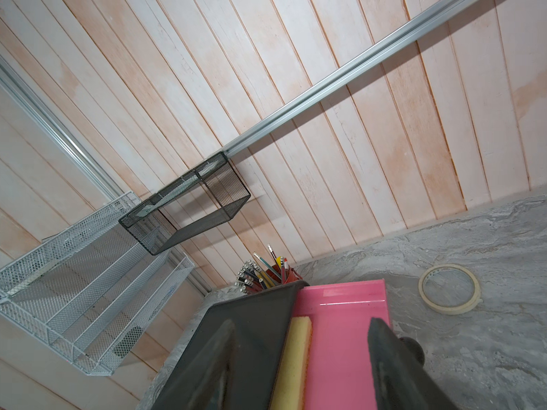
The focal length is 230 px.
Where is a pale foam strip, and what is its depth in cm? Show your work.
Pixel: (291, 359)
Opposite edges: (280, 362), (307, 365)
Size in the image = √((307 − 280)² + (365 − 362)²) = 27 px
Actual size ≈ 3.1 cm
Distance = focal length × actual size ÷ size in the image = 230 × 3.1 ÷ 27 = 26.4 cm
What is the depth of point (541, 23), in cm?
36.8
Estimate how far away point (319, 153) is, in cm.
57.7
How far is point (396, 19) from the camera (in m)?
0.414
